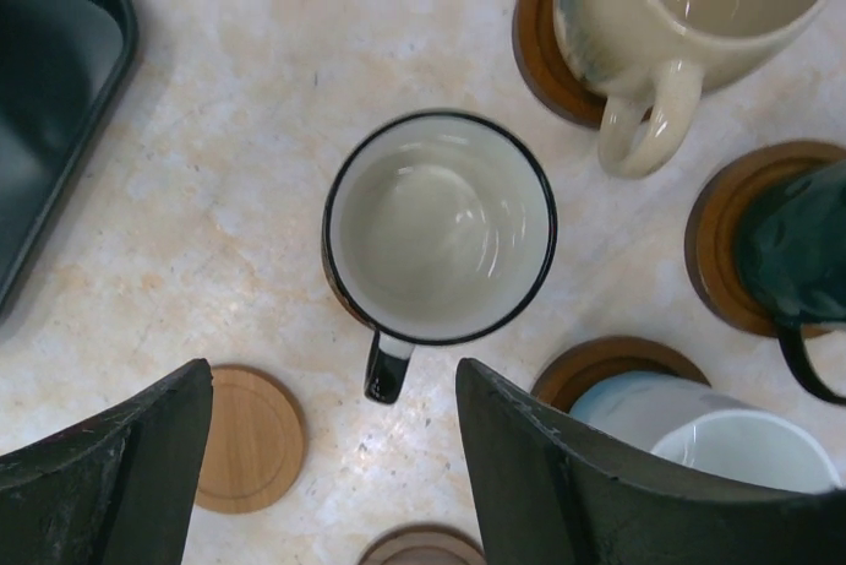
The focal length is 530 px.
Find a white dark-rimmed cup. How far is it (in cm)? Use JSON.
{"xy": [440, 217], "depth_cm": 29.7}
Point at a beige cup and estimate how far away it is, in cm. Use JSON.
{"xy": [651, 52], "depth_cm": 21.1}
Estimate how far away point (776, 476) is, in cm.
23.3
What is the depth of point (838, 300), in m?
0.234
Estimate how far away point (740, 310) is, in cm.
29.1
